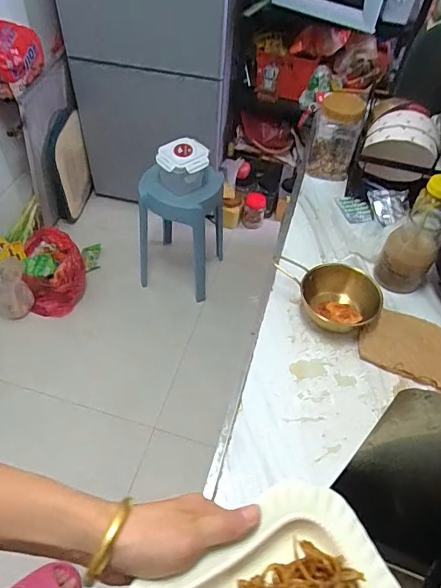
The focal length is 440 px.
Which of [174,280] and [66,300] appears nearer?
[66,300]

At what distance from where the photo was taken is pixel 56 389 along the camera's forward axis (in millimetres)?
1743

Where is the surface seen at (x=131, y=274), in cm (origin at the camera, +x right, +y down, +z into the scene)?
(-37.8, -8.4, 188.2)

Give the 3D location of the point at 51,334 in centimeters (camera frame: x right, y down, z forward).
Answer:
(-67.3, 16.1, 174.5)

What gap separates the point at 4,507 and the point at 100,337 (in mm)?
1519

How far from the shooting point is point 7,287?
150.5 cm

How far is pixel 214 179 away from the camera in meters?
1.539

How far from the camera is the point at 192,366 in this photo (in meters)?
1.667

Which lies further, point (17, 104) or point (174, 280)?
point (174, 280)

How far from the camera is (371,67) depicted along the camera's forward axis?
1.979 meters

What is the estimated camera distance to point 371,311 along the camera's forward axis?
0.792 m

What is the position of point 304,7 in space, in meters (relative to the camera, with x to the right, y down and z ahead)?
(0.335, -1.143, 1.825)

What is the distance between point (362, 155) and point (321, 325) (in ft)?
1.350

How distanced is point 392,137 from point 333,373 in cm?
50.6

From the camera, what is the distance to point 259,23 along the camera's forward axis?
1.852 m

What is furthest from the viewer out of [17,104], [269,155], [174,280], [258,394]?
[269,155]

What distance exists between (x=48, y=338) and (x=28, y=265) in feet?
1.001

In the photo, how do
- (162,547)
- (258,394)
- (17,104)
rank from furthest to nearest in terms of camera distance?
(17,104) > (258,394) > (162,547)

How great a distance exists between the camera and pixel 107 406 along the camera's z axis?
178.4 cm

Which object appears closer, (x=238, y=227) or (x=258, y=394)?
(x=258, y=394)

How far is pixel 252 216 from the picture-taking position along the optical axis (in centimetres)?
214.0

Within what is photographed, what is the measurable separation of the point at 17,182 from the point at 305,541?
1745 mm

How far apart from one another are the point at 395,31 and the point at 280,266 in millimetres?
1517
